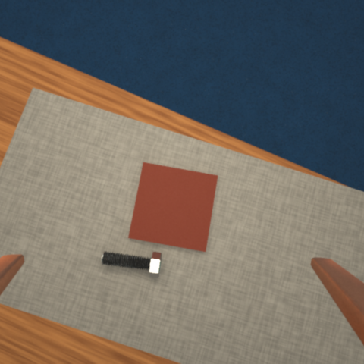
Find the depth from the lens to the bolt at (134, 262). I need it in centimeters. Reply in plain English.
The bolt at (134, 262) lies at roughly 35.9 centimetres from the camera.

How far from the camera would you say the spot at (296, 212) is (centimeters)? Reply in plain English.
In camera coordinates, the spot at (296, 212) has a depth of 39.2 centimetres.

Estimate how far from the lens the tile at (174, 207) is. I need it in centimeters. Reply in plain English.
From the viewpoint of this photo, the tile at (174, 207) is 38.0 centimetres away.

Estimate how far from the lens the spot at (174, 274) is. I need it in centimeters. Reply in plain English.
Along the camera's viewing axis, the spot at (174, 274) is 37.5 centimetres out.

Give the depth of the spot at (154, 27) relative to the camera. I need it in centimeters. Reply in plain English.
In camera coordinates, the spot at (154, 27) has a depth of 110.9 centimetres.

